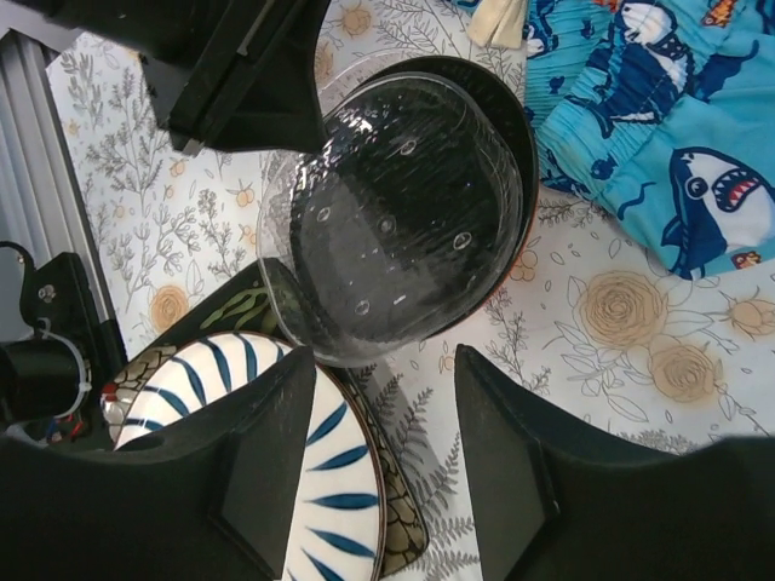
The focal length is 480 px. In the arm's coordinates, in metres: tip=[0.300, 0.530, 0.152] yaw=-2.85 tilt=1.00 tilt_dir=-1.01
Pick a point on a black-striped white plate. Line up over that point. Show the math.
Black-striped white plate: at (337, 527)
Going straight down, the gripper lands at: (474, 345)
Error right in the image ~ -0.073 m
Error up in the image ~ -0.101 m
Image right, in the arm's axes = (cos(yaw), sin(yaw)) = (cos(-2.85), sin(-2.85)) = (-0.958, -0.287)
Image up, in the arm's axes = (-sin(yaw), cos(yaw)) = (0.287, -0.958)
Move = error right * image right + error up * image up = -0.073 * (-0.958, -0.287) + (-0.101) * (0.287, -0.958) = (0.041, 0.118) m
Target = tip + move = (0.300, 0.530) + (0.041, 0.118) = (0.341, 0.648) m
Length of the move = sqrt(0.041**2 + 0.118**2) = 0.125 m
Lined up already (within 0.02 m)? 0.125 >= 0.02, so no
